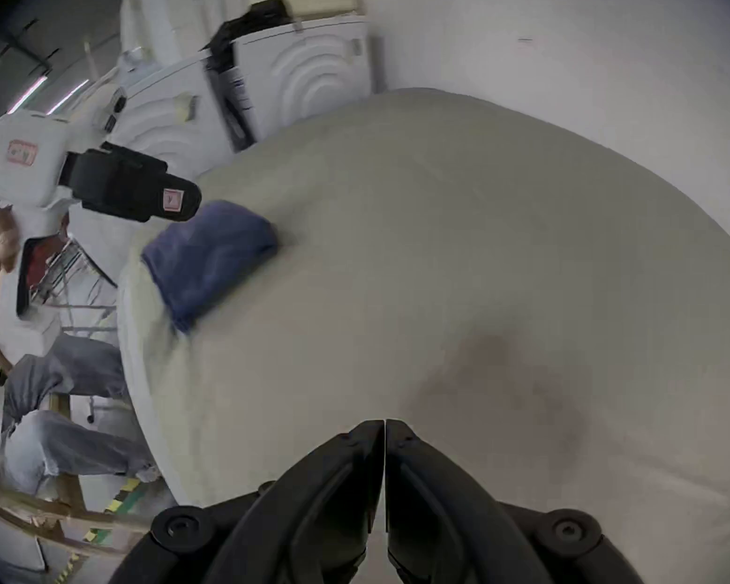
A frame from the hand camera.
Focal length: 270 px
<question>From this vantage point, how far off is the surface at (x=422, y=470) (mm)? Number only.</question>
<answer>64</answer>
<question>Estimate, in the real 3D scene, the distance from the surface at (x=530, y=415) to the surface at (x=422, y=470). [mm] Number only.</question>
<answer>156</answer>
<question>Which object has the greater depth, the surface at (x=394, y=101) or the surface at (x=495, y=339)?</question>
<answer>surface at (x=394, y=101)</answer>
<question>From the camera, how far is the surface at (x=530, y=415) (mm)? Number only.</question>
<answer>165</answer>
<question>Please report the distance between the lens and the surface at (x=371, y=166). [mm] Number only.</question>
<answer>409</answer>
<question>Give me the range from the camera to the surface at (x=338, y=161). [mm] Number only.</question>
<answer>438</answer>
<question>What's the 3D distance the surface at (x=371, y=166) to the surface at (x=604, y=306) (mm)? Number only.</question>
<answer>385</answer>
